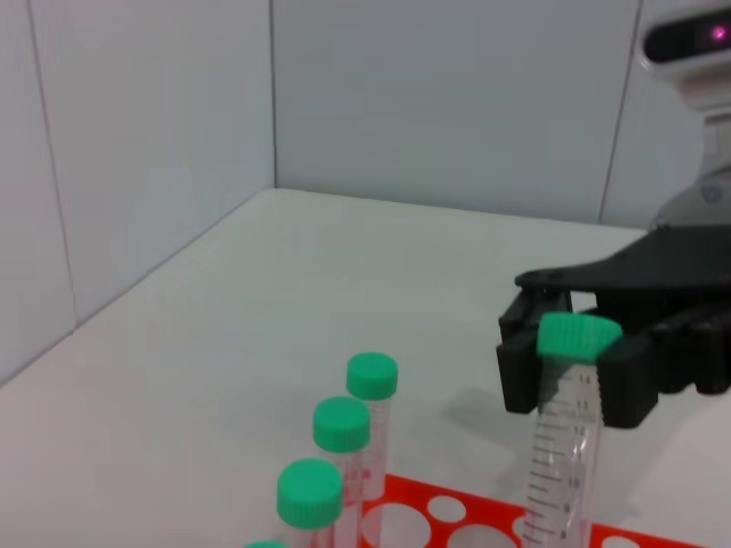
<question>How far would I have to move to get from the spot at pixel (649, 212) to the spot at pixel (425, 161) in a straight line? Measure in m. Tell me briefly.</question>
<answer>Roughly 0.246 meters in a straight line.</answer>
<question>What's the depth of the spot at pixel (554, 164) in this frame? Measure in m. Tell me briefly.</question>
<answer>Depth: 0.751 meters.</answer>
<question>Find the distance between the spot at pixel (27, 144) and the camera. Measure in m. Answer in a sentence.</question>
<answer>That's 0.434 meters.</answer>
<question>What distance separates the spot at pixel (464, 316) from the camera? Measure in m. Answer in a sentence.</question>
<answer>It's about 0.559 meters away.</answer>
